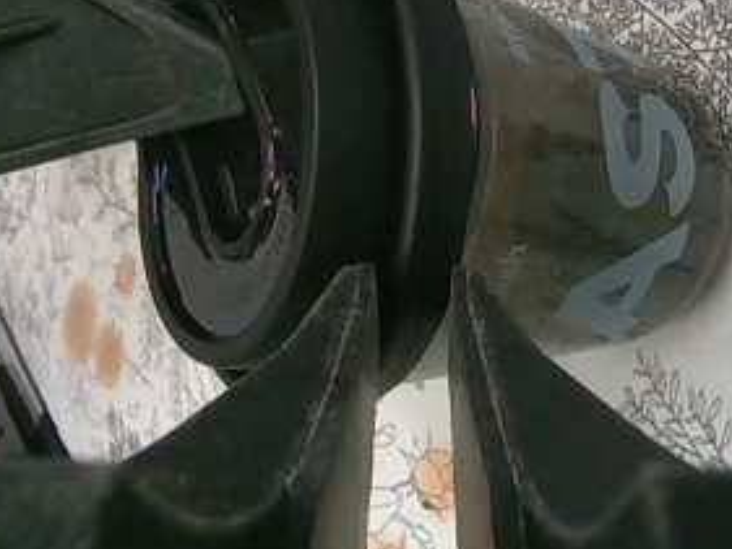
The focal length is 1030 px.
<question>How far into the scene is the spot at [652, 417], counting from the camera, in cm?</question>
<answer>23.2 cm</answer>
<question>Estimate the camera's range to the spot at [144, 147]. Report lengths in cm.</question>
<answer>19.9 cm</answer>
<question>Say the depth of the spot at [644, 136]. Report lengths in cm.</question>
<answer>19.0 cm</answer>
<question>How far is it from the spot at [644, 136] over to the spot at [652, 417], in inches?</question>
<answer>2.9 in</answer>
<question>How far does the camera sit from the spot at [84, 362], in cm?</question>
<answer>49.8 cm</answer>
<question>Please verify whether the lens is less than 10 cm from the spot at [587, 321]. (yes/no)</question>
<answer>No</answer>
